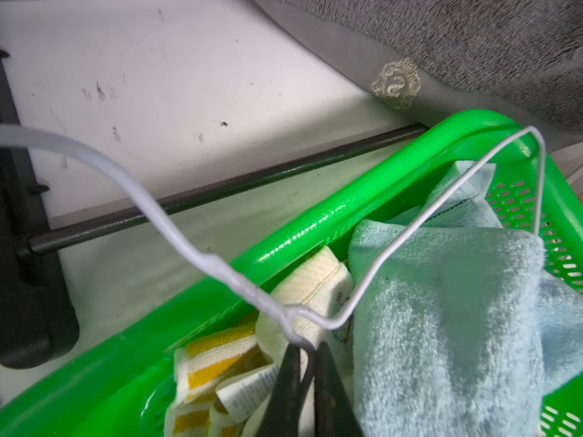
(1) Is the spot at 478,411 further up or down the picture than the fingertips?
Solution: down
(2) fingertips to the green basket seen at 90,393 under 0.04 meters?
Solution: no
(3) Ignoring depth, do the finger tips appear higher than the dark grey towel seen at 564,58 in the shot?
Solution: no
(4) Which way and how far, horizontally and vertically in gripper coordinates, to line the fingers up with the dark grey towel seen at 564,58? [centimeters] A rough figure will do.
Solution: right by 19 centimeters; up by 10 centimeters
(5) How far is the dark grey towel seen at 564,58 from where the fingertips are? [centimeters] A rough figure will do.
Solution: 26 centimeters
